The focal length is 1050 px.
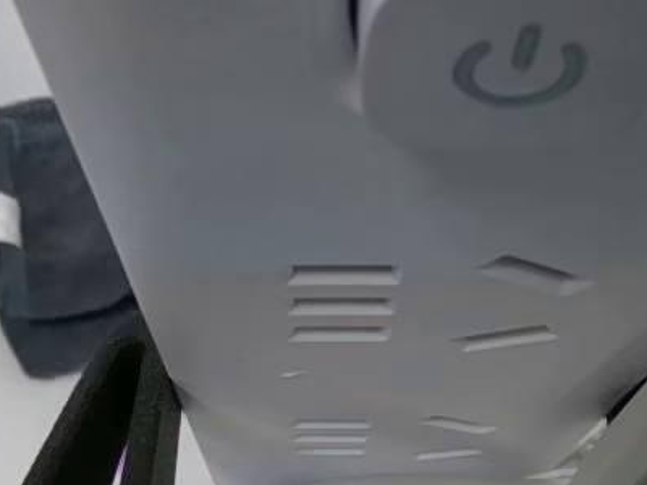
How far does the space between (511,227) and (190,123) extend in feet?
0.084

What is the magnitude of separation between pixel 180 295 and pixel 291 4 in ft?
0.130

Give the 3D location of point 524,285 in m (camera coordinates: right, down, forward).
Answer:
(0.017, 0.004, 0.089)

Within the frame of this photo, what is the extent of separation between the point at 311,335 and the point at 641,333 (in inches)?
1.19

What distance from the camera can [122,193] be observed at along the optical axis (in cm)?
8.1

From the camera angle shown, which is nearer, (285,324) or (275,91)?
(275,91)

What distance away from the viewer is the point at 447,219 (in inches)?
3.17

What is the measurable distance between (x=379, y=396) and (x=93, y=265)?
0.266 meters

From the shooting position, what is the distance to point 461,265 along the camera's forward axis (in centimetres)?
8.6

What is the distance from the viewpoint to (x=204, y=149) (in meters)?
0.075

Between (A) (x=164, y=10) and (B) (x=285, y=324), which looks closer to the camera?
(A) (x=164, y=10)

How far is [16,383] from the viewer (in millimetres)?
385

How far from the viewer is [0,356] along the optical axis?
1.285ft

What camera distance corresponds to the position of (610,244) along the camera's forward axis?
0.083m

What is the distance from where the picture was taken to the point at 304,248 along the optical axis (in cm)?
8.6

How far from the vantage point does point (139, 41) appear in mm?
66

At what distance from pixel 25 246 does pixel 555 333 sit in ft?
0.973

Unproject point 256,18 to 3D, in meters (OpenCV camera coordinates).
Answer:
(-0.004, -0.013, 0.064)

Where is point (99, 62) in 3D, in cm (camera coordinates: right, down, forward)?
(-1.4, -1.1, 6.8)
